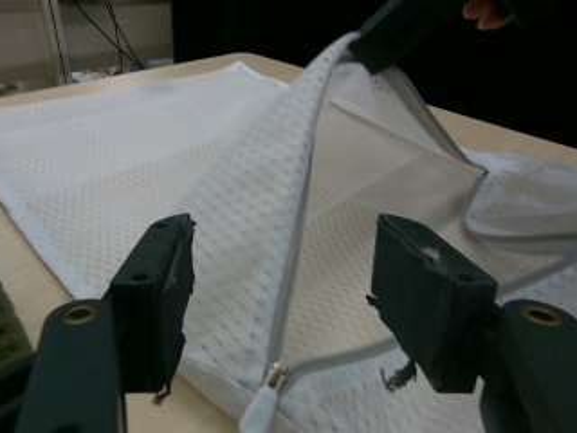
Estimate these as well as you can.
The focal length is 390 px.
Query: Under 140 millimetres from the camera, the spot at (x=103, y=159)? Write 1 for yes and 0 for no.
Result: 0
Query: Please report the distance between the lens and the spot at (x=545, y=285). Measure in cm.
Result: 26.5 centimetres.
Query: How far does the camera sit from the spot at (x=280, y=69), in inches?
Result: 24.9 inches.
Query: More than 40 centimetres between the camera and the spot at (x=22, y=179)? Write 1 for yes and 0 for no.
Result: 0
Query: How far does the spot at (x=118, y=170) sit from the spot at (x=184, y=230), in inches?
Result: 10.0 inches.
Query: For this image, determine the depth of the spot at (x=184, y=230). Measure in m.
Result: 0.094 metres.
